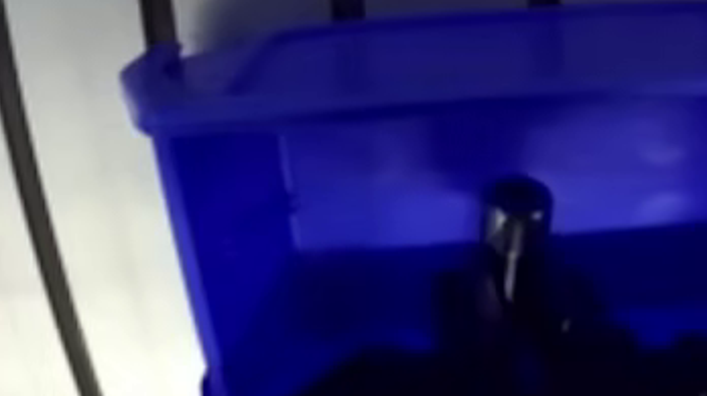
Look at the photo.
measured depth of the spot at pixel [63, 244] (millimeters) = 226
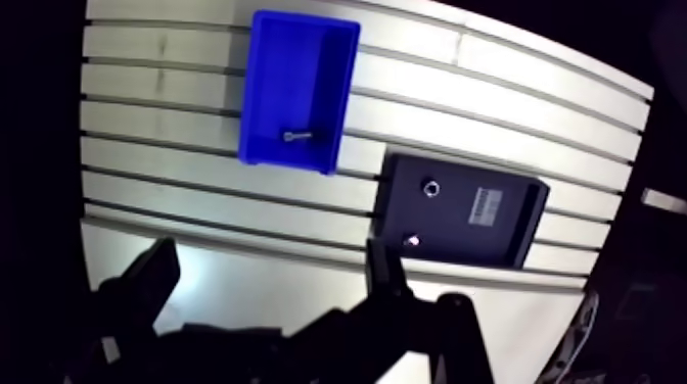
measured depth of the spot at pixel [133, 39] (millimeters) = 402
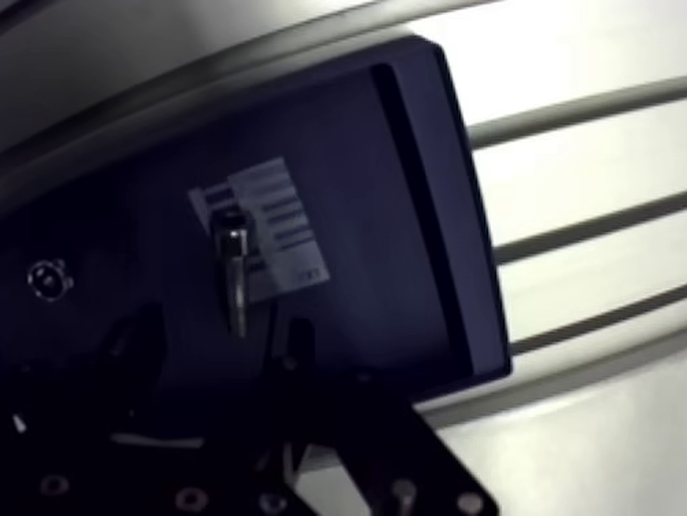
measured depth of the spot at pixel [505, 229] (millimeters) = 197
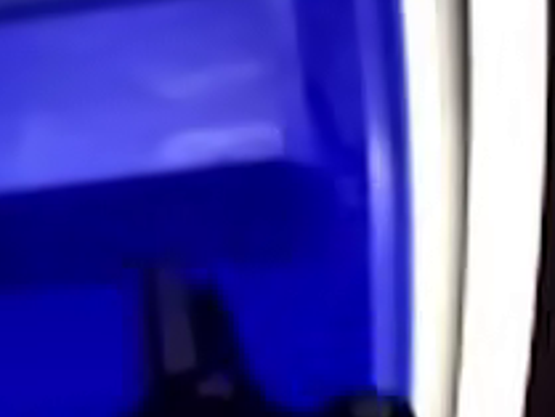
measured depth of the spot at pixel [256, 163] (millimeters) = 247
